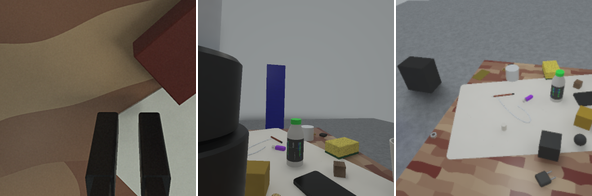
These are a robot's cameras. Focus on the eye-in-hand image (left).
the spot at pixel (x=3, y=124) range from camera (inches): 5.4
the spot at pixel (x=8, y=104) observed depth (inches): 5.2
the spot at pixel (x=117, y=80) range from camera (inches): 4.7
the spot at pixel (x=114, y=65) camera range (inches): 4.6
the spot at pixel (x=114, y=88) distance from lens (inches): 4.8
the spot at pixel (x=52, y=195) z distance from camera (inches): 6.3
